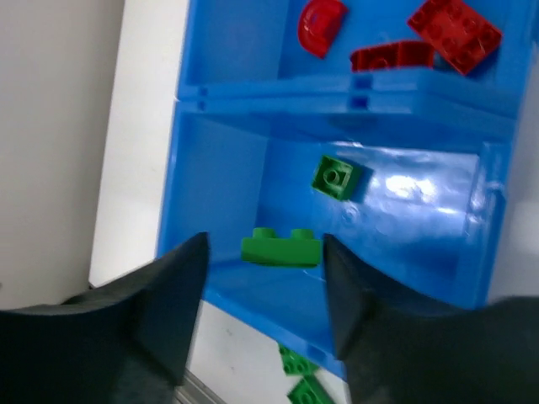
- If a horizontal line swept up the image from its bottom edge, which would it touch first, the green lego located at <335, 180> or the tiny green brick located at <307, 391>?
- the tiny green brick
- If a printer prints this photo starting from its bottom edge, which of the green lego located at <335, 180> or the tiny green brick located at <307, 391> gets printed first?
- the tiny green brick
